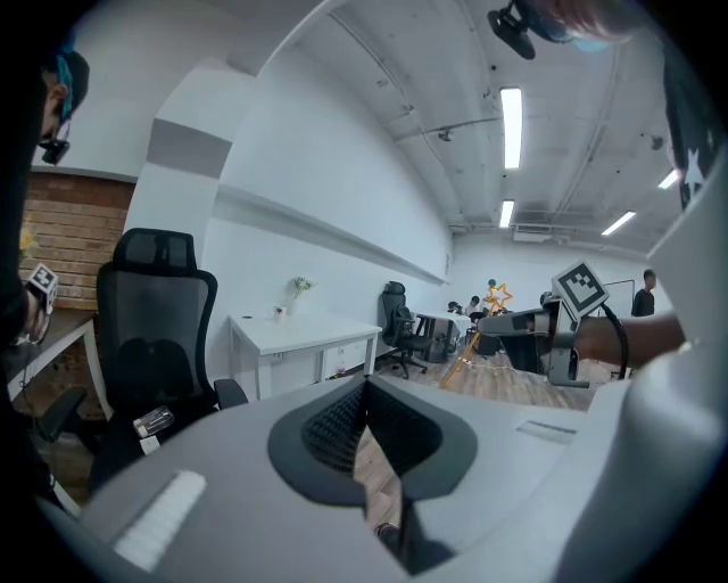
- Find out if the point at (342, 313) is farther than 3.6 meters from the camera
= No
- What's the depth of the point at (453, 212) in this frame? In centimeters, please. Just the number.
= 372.7
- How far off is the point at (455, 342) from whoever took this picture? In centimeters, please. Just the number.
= 270.0
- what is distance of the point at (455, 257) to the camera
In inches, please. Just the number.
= 191.5
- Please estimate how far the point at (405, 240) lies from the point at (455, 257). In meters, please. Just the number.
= 3.414
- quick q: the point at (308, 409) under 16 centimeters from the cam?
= Yes
